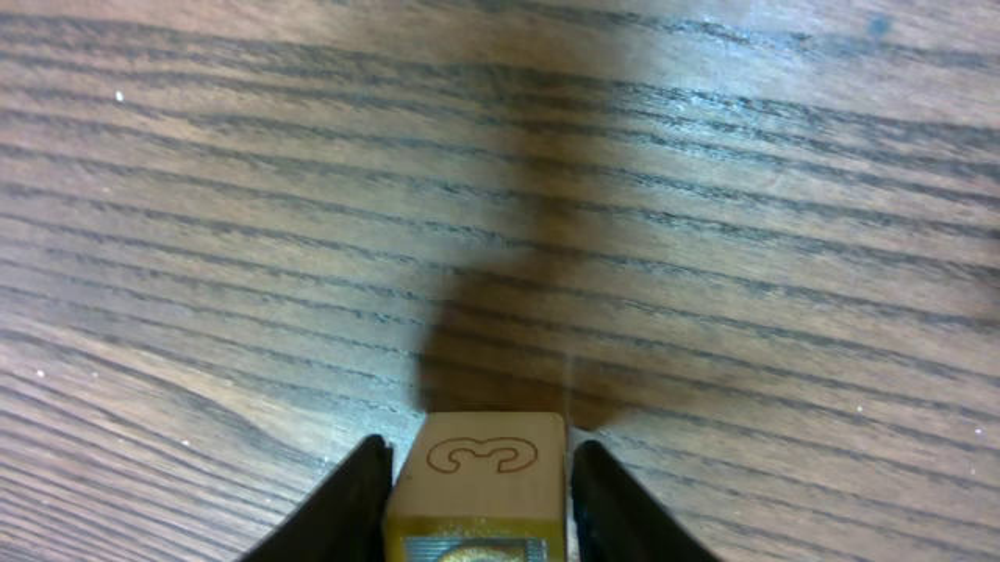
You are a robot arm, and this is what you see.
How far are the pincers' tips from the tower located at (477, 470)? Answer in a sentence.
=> The gap is 1.0 centimetres.
